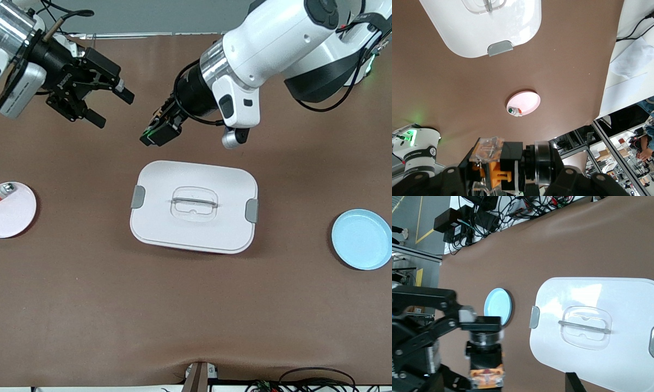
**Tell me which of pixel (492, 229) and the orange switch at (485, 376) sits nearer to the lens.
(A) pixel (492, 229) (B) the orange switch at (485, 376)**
(B) the orange switch at (485, 376)

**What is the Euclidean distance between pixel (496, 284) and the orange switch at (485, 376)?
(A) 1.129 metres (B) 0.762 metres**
(B) 0.762 metres

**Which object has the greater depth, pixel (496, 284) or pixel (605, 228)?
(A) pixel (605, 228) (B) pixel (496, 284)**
(B) pixel (496, 284)

